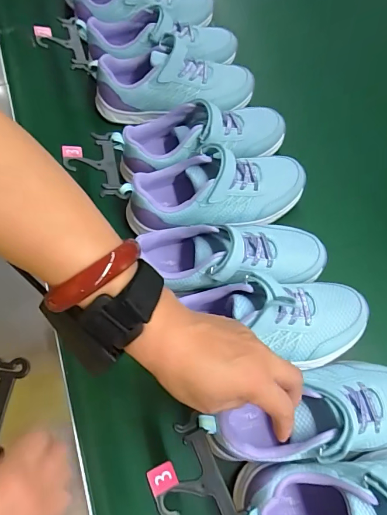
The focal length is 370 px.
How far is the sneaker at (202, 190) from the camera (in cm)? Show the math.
Opposite edges: (121, 190), (305, 174)
Real size across the line of sight ≈ 23.7 cm
Apparent size = √((305 − 121)² + (190 − 174)²) = 185 px
Depth = focal length × real size ÷ apparent size = 370 × 23.7 ÷ 185 = 47.4 cm
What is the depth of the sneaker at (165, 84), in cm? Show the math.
Opposite edges: (95, 102), (254, 78)
Real size across the line of sight ≈ 23.8 cm
Apparent size = √((254 − 95)² + (102 − 78)²) = 161 px
Depth = focal length × real size ÷ apparent size = 370 × 23.8 ÷ 161 = 54.7 cm
